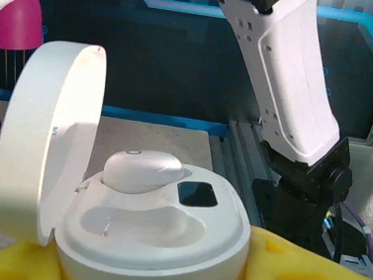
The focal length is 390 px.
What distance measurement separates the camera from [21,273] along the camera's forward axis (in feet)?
0.218

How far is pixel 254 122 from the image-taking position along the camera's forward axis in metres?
0.783

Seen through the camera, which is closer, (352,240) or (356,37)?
(352,240)

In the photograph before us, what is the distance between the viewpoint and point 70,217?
0.073 m

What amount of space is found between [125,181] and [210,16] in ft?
2.135

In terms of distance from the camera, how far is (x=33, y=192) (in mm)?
59

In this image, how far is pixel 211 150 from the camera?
0.693m

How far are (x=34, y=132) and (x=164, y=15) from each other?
0.669 meters

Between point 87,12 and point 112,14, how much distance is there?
4.6cm

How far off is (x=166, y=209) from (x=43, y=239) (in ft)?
0.077

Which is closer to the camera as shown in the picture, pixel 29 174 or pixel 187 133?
pixel 29 174

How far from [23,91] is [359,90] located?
791 mm

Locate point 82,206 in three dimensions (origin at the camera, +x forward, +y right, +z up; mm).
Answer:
(76, -21, -13)

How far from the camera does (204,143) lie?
0.683 meters

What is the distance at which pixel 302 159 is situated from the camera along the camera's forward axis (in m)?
0.405

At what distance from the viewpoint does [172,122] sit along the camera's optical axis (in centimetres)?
76.7

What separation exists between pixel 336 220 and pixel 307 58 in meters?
0.268

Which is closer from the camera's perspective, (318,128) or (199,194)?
(199,194)

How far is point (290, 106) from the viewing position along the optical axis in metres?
0.350

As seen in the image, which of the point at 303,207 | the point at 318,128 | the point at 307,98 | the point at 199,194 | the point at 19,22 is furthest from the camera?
the point at 19,22

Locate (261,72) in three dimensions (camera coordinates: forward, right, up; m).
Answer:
(0.336, 0.064, 0.058)

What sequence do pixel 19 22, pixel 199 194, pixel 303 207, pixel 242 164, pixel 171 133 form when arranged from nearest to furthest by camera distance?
pixel 199 194, pixel 303 207, pixel 19 22, pixel 242 164, pixel 171 133

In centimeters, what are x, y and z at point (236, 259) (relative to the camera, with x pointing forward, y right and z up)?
(7.0, 0.9, -2.1)
